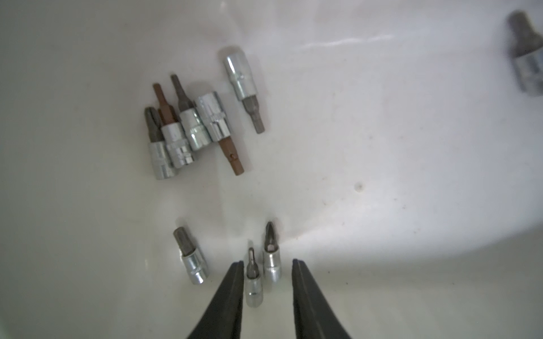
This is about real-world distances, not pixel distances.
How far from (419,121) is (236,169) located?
0.09 meters

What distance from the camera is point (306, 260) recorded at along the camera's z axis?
114 mm

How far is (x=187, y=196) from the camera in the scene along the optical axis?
0.350 ft

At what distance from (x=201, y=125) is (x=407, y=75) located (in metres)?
0.10

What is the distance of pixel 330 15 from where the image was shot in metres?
0.08

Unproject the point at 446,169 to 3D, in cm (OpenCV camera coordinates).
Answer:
(9.1, 0.2, 9.7)

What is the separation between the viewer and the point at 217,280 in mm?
120

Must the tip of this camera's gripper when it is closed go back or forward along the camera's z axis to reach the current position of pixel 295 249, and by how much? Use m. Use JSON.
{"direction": "forward", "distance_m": 0.017}

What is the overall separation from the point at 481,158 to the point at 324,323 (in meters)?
0.11

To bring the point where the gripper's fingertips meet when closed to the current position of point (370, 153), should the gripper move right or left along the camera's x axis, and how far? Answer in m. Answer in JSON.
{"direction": "right", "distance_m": 0.052}

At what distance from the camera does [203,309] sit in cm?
11.6

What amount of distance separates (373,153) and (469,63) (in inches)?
2.07

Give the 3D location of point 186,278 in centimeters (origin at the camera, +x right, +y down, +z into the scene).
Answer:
(-4.9, 6.4, 11.6)

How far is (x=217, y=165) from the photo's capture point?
101 millimetres

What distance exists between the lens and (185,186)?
105mm

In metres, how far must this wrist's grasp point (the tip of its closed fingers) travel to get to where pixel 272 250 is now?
0.02

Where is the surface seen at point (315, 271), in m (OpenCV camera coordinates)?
(0.029, 0.060, 0.116)

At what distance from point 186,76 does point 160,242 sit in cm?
8.5

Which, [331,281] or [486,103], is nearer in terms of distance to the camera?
[486,103]

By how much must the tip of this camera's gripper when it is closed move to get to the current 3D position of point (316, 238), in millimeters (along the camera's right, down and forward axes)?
(28, -11, 15)

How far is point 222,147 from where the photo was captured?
9.2 cm

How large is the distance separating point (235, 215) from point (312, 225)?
0.04 meters

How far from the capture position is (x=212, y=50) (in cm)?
8.5

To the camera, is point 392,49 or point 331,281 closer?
point 392,49

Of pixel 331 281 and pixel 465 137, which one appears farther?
pixel 331 281
